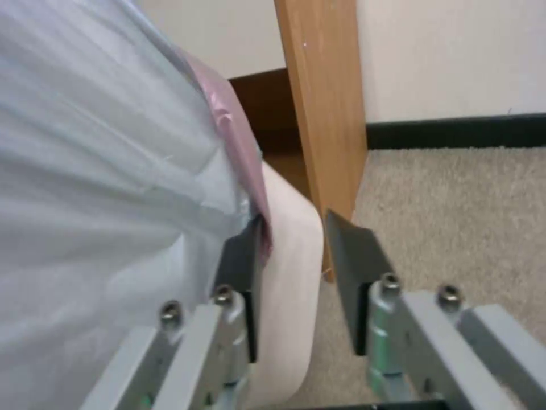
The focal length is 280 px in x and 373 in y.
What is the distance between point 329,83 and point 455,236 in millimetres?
289

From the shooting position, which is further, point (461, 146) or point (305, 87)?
point (461, 146)

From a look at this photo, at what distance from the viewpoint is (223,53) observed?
37.2 centimetres

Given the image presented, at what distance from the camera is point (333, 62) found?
0.459 metres

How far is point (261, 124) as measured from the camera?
29.95 inches

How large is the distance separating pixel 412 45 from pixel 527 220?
32.6 cm

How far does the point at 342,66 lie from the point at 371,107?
20.8cm

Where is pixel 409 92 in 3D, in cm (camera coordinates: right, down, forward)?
(31.1, -19.3, 62.8)

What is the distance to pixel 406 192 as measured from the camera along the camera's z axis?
561 mm

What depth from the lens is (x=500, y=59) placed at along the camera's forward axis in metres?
0.534

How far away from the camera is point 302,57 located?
354 mm

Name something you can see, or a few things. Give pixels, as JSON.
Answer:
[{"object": "pink band", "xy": [236, 143]}]

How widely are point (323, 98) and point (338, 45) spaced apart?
0.104m

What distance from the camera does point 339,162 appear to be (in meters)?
0.500

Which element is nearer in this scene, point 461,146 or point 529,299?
point 529,299

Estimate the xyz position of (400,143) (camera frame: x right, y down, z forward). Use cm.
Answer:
(30.4, -11.1, 65.9)

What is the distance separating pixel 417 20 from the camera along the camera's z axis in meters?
0.554

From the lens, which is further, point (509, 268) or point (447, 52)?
point (447, 52)
